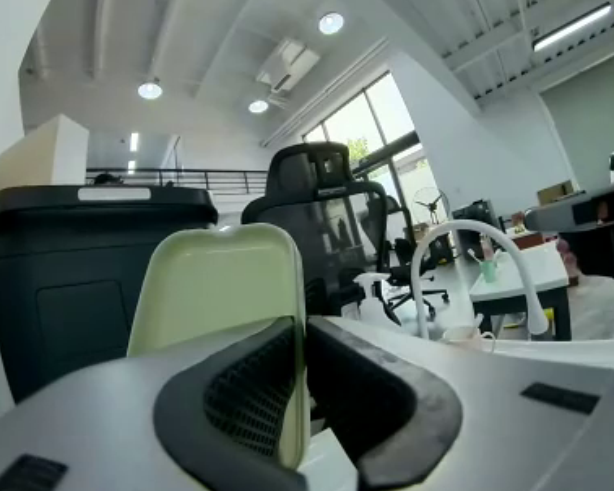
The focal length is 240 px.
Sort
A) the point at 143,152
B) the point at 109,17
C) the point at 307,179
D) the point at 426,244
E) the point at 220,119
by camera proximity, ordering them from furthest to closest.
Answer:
1. the point at 220,119
2. the point at 143,152
3. the point at 109,17
4. the point at 307,179
5. the point at 426,244

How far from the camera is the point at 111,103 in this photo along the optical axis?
14.817 feet

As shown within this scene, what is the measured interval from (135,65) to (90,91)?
134.6 cm

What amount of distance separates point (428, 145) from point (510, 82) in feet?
6.54

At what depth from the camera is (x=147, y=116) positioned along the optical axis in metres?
5.19

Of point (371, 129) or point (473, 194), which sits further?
point (371, 129)

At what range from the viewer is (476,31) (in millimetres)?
1824

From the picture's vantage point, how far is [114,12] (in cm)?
277.0

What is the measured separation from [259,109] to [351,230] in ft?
21.10

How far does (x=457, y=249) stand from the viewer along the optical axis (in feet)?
14.37

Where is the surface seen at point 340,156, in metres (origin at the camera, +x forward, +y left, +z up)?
(0.806, -0.117, 0.302)

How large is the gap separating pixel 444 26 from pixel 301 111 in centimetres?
490.0

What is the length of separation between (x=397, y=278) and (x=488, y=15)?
2995 mm

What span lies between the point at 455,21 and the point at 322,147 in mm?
2627

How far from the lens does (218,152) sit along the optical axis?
21.192ft

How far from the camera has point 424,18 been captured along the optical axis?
5.346ft

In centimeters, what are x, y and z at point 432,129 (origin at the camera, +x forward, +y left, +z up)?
(433.8, -259.2, 227.1)

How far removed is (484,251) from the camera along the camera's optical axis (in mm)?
1139

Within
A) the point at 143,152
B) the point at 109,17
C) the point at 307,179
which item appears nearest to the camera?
the point at 307,179

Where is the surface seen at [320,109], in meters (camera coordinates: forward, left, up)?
(6.249, -0.417, 3.796)

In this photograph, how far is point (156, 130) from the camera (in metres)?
5.41

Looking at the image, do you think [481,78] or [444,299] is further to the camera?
[481,78]

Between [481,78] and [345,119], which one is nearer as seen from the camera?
[481,78]
